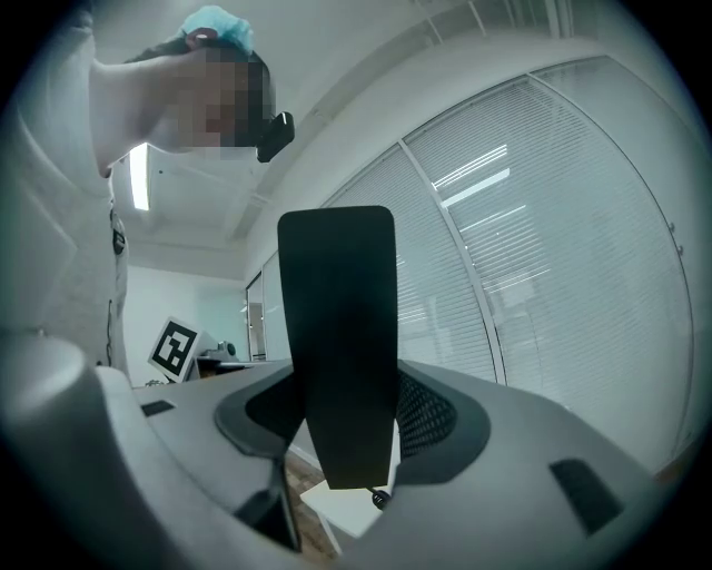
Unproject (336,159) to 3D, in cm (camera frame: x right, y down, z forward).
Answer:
(-18.9, -111.6, 134.9)

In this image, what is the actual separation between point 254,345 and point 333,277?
10.283ft

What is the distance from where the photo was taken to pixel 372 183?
3.556 feet

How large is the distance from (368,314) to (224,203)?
323.4 centimetres

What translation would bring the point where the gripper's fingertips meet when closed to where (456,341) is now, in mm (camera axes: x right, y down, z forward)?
(445, 213, 548)

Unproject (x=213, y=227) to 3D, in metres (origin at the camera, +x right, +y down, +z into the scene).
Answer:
(-2.683, -0.993, 2.492)

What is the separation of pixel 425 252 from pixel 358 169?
820 mm

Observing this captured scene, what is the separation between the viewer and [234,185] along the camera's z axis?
1.90 meters

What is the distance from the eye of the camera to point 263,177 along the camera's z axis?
6.862 ft

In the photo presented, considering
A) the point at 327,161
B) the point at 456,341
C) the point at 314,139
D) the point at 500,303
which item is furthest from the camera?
the point at 314,139

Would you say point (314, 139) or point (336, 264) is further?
point (314, 139)

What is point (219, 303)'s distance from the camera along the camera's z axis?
2346 millimetres

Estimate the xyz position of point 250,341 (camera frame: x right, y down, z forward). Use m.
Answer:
(-1.780, 1.012, 2.461)

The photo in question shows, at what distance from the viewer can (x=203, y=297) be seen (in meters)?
2.19

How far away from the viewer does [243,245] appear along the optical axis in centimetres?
292.4

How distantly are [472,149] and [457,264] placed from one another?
631mm

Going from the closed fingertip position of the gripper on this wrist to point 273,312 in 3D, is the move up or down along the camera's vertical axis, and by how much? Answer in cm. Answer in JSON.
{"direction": "down", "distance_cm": 30.4}

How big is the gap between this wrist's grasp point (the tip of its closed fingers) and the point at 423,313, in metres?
0.75

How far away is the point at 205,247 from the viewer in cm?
241.6

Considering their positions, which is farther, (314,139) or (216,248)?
(216,248)

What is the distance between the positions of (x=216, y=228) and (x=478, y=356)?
392.4 cm

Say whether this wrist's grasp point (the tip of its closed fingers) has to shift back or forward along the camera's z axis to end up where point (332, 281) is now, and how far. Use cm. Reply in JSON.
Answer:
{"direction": "back", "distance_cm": 2.9}

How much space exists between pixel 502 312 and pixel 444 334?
0.27 metres

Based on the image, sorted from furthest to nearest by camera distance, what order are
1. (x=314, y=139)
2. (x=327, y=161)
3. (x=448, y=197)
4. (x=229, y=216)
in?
(x=229, y=216) > (x=314, y=139) > (x=327, y=161) > (x=448, y=197)

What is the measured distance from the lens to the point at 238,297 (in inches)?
101.86

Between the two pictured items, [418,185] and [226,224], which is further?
[226,224]

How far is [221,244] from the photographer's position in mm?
2649
